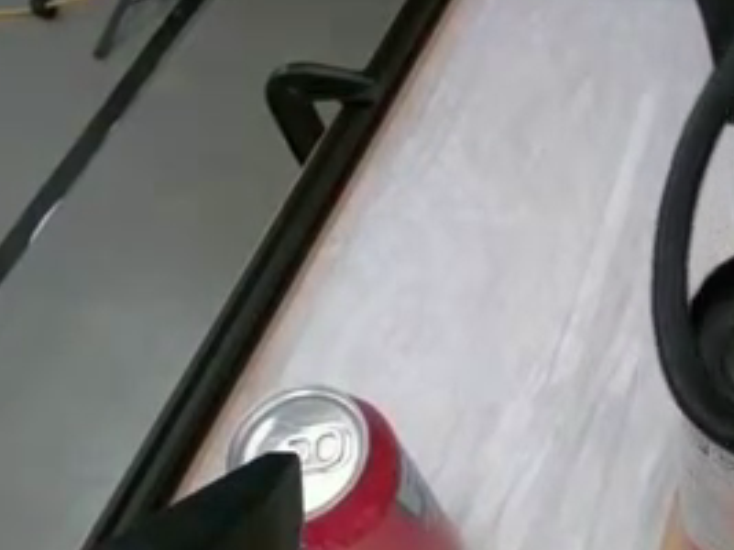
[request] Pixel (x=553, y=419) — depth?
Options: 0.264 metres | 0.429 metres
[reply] 0.429 metres
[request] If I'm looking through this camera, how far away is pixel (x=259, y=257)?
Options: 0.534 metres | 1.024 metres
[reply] 0.534 metres
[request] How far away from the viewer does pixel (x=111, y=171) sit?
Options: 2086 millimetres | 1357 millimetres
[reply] 2086 millimetres
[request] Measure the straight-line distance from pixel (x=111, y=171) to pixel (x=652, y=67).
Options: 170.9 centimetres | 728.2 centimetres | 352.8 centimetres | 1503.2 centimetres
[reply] 170.9 centimetres
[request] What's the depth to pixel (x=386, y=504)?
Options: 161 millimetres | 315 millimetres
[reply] 315 millimetres
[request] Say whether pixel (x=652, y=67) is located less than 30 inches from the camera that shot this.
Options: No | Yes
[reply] Yes
